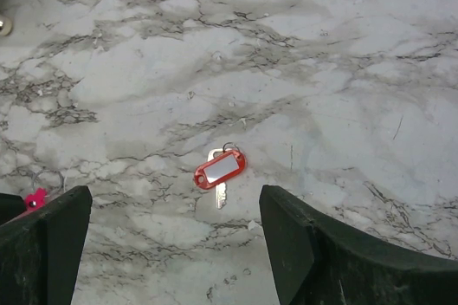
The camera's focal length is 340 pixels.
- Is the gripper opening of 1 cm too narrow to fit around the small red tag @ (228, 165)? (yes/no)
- Yes.
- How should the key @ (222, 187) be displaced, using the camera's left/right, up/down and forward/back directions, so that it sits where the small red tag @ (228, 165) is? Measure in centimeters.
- Right 0.5 cm, up 2.0 cm and back 0.1 cm.
